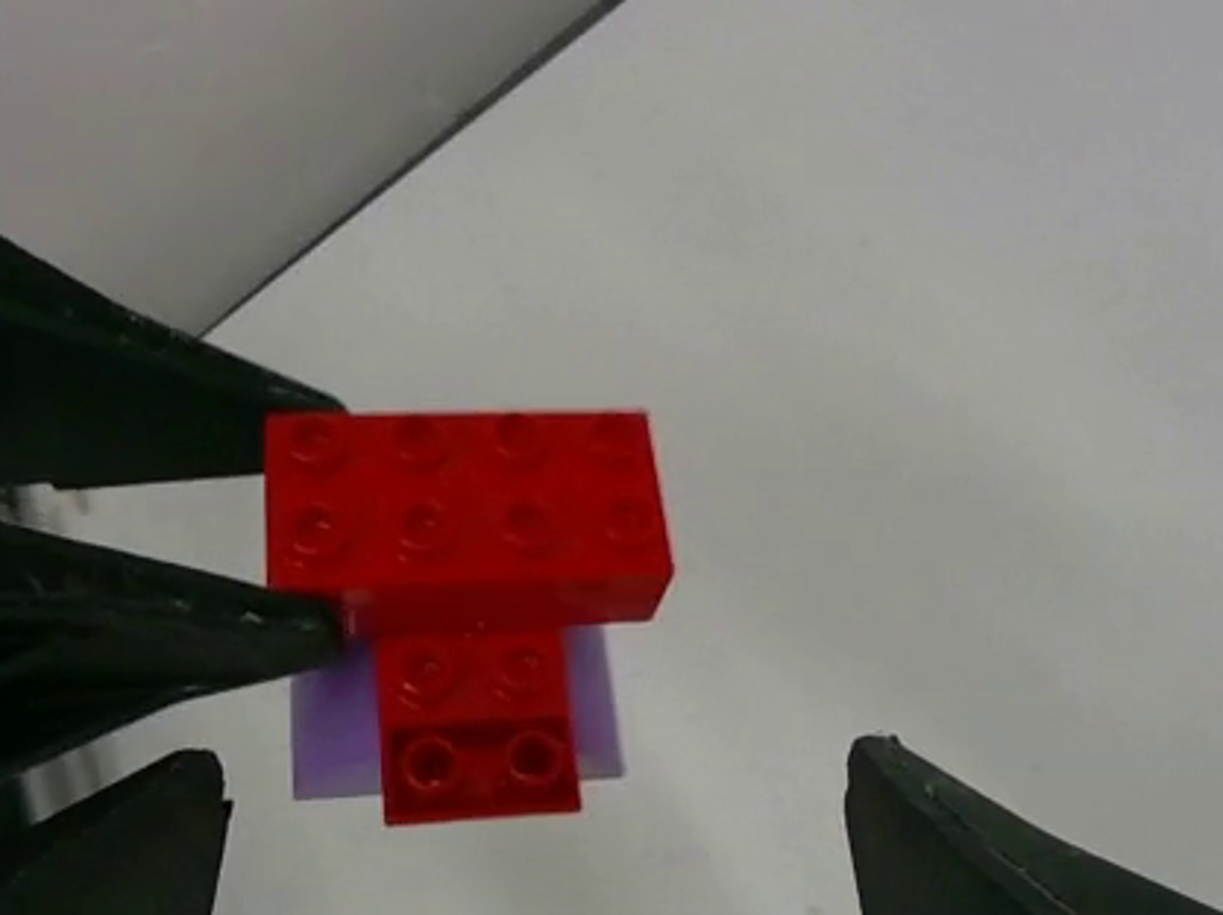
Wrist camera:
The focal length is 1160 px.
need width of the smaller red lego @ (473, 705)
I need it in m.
0.030 m
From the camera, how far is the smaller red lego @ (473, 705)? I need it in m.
0.185 m
